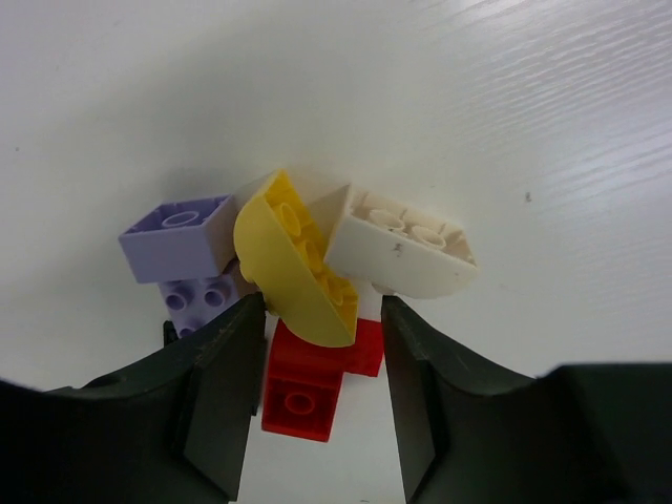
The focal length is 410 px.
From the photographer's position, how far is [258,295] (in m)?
0.14

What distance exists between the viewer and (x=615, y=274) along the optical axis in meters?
0.16

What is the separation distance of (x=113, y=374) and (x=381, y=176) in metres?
0.11

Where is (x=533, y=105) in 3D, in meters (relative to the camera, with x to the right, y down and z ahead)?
(0.065, -0.049, 0.136)

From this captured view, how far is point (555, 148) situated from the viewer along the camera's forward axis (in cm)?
14.1

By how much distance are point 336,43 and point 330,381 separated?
128mm

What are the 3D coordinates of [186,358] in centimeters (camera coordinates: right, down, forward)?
(-3.3, 2.3, 8.7)

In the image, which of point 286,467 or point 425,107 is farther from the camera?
point 286,467

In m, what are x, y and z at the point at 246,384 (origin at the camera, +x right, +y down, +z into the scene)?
(-0.027, 0.038, 0.119)

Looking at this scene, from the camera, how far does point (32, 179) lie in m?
0.17

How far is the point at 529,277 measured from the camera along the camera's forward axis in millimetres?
164

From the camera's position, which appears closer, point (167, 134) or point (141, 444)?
point (141, 444)

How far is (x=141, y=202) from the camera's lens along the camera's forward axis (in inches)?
6.53

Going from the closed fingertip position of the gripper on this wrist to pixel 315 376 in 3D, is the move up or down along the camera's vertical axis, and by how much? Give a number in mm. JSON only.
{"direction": "down", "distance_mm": 33}

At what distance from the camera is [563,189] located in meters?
0.15

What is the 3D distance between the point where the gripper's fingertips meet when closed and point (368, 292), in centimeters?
3.1

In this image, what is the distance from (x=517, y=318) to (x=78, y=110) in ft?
0.63

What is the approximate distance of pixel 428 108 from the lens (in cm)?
14.0

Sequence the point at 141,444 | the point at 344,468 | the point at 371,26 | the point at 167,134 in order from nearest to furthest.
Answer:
the point at 141,444, the point at 371,26, the point at 167,134, the point at 344,468

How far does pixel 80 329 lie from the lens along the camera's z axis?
0.657 feet

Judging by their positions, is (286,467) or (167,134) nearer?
(167,134)

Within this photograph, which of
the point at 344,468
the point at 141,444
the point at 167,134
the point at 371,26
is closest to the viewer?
the point at 141,444

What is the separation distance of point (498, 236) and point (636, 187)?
49 millimetres

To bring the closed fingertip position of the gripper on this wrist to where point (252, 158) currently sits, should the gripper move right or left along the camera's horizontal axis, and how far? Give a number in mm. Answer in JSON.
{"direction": "left", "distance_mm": 26}

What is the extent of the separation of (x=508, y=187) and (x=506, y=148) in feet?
0.05

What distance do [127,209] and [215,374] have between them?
0.355 feet

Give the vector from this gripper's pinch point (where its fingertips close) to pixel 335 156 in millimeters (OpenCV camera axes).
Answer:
(5, -53, 1)
